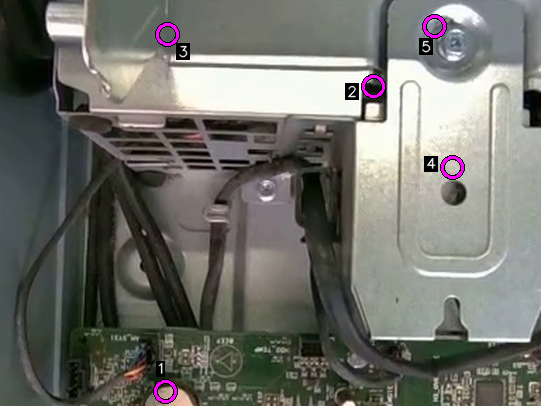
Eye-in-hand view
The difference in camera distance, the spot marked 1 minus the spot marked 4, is 0.066 metres.
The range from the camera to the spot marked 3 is 0.138 metres.
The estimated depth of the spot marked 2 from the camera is 0.143 metres.
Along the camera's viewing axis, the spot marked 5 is 0.140 metres out.
